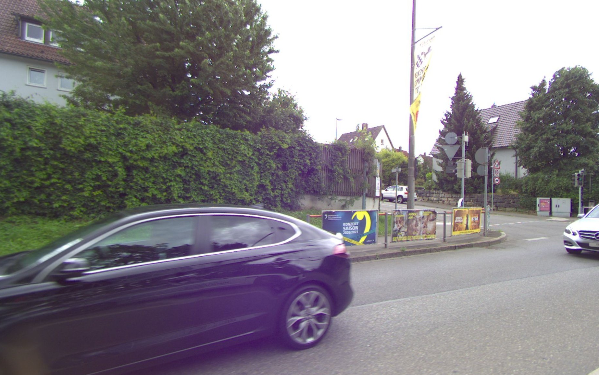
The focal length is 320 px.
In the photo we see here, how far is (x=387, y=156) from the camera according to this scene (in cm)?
3874

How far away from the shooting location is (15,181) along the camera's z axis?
26.4 ft

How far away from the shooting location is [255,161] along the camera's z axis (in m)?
11.6

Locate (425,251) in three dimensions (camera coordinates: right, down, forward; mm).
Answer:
(3488, 1710, 8777)

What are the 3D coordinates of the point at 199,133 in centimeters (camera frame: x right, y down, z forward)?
(-322, -165, 1036)

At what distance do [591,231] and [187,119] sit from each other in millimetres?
13133

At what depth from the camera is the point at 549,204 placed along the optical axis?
993 inches

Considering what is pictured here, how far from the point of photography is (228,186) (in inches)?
422

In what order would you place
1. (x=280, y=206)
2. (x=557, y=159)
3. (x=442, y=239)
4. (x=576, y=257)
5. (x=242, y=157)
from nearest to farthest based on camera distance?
(x=576, y=257) → (x=442, y=239) → (x=242, y=157) → (x=280, y=206) → (x=557, y=159)

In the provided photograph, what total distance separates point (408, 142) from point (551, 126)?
21010 millimetres

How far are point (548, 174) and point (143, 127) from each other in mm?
29549

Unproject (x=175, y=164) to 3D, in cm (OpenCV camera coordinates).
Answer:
(-383, -68, 994)

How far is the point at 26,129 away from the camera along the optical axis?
801 centimetres

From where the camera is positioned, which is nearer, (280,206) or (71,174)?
(71,174)

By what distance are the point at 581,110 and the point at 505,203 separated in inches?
352

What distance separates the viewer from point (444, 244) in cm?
948

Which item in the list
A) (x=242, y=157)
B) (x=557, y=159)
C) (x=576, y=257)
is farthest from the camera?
(x=557, y=159)

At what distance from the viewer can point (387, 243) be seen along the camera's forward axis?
370 inches

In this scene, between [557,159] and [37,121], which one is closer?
[37,121]

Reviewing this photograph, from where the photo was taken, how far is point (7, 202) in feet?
26.1

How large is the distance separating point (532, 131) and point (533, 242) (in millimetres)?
21731

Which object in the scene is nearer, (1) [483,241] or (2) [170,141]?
(2) [170,141]

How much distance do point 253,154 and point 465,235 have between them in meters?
7.91
